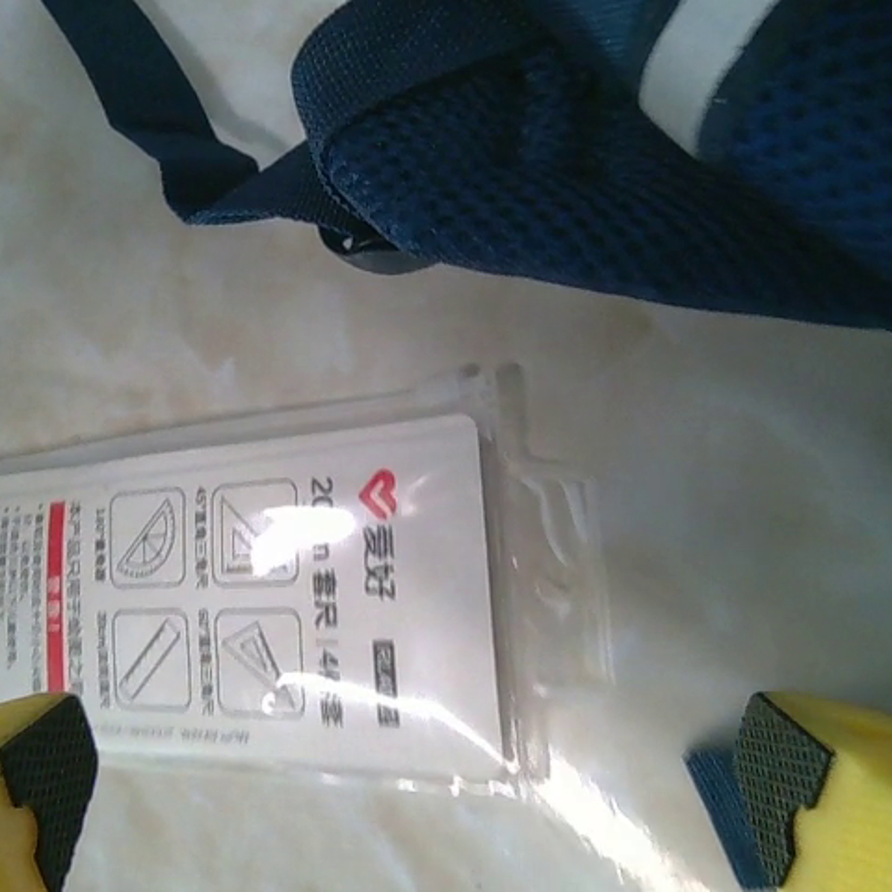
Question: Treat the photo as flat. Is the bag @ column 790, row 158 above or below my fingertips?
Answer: Above.

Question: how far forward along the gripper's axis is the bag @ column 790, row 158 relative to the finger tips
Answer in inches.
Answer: 1.1 in.

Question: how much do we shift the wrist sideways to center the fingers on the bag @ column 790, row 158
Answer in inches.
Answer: Right 1.8 in.

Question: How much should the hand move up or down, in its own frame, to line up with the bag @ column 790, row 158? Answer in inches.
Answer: Up 2.6 in.

